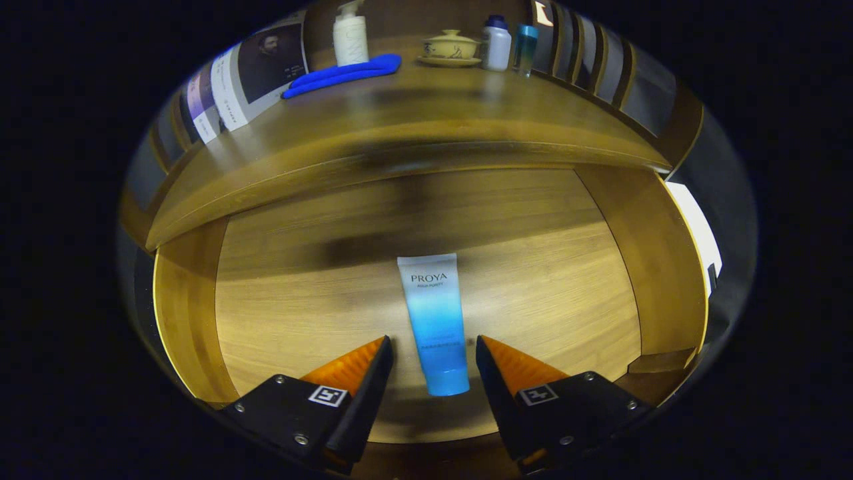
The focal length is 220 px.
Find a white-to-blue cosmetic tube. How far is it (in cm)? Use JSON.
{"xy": [435, 320], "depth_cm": 14.8}
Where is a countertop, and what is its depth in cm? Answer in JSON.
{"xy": [427, 127], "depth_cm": 9.6}
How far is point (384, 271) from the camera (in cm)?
18.3
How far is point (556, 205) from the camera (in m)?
0.219
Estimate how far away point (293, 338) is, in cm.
15.0
